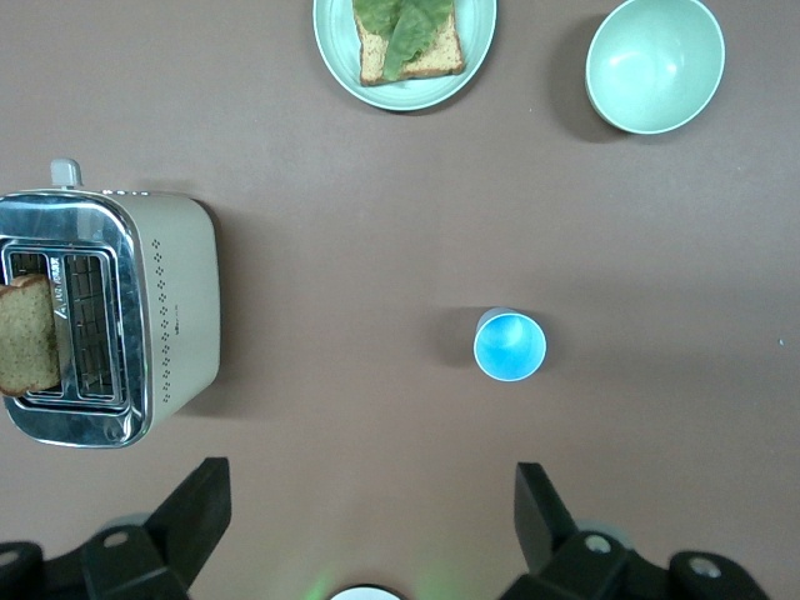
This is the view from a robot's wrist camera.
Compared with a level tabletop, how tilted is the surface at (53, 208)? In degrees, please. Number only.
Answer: 8
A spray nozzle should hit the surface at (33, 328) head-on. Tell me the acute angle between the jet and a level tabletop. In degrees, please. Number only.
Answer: 18
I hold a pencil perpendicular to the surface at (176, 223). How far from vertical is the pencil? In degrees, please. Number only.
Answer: 89
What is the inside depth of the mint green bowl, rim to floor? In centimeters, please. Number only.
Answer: 4
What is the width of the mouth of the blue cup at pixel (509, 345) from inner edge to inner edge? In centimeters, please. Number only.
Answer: 7
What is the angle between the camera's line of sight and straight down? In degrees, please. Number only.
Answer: 12
